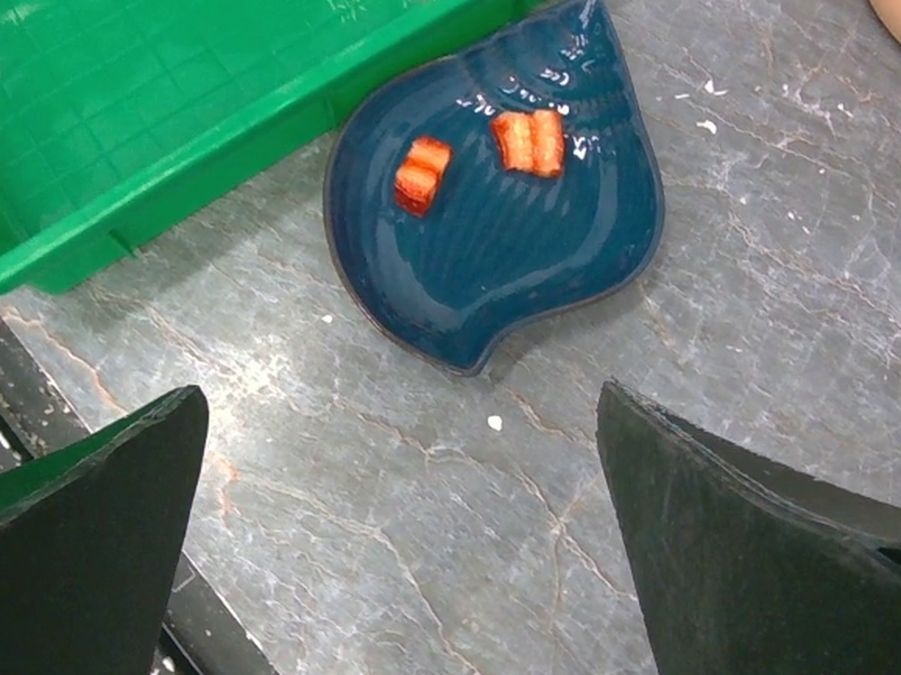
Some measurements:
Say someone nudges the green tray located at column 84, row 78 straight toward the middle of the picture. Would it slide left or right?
Right

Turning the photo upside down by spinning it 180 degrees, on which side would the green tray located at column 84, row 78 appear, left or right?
Right

